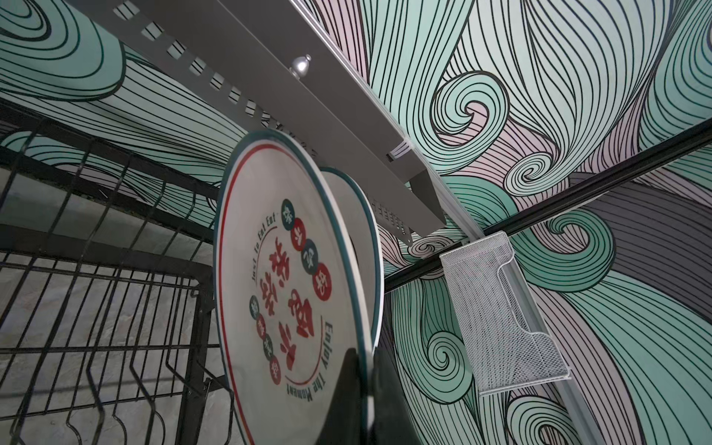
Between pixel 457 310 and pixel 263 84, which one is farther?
pixel 457 310

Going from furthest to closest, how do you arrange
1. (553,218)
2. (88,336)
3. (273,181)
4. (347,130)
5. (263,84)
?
1. (553,218)
2. (88,336)
3. (347,130)
4. (263,84)
5. (273,181)

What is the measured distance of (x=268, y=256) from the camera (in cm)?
16.3

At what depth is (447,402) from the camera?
567 mm

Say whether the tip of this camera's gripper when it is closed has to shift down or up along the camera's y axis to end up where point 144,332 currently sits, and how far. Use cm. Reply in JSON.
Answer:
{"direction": "down", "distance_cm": 9.3}

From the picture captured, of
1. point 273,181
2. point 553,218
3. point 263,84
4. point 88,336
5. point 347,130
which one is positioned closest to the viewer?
point 273,181

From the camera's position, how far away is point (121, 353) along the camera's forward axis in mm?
318

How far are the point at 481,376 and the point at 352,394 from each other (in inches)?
20.33

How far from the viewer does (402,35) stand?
30.1 cm

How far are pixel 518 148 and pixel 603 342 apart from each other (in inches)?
14.19

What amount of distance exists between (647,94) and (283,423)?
2.086 feet

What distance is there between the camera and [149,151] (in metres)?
0.380

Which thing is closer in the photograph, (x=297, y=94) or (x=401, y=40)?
(x=297, y=94)

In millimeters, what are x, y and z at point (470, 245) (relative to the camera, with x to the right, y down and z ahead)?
(247, 55, 577)

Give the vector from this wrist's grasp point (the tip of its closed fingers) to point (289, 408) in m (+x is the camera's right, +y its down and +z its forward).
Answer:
(-0.043, 0.052, 0.051)

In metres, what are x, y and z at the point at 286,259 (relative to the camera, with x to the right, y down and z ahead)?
(-0.045, 0.021, 0.147)

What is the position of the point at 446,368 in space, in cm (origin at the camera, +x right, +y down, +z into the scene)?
(20.0, 32.9, 59.7)

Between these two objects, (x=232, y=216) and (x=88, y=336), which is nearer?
(x=232, y=216)

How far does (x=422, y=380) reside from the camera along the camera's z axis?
2.037 feet

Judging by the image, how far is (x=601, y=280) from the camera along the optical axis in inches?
19.12

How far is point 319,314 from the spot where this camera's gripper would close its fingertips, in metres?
0.037

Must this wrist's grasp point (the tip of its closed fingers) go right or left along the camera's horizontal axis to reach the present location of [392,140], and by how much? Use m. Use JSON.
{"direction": "right", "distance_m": 0.043}

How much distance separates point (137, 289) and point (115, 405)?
133 mm

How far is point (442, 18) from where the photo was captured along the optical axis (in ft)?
0.959

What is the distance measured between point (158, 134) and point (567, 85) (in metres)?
0.605

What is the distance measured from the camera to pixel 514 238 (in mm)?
612

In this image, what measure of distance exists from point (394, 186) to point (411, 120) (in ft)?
0.559
